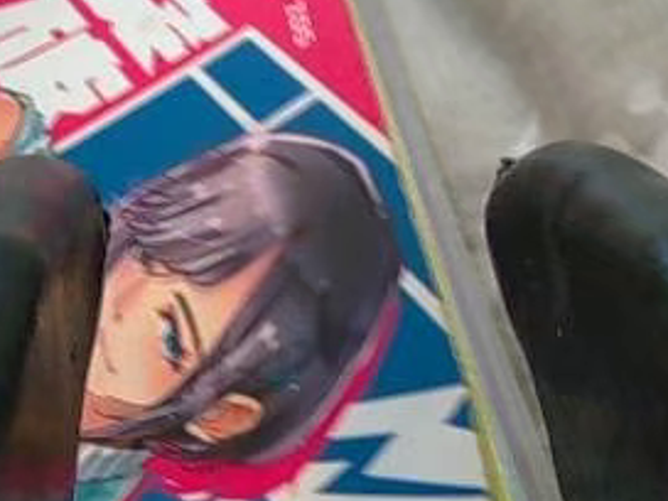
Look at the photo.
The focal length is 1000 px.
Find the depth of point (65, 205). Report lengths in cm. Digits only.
8.3
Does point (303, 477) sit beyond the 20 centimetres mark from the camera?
no
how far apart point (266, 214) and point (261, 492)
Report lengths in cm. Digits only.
4.2
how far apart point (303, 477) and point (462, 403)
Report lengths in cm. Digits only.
2.3
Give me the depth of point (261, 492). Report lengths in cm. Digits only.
13.0
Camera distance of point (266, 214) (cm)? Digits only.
14.9
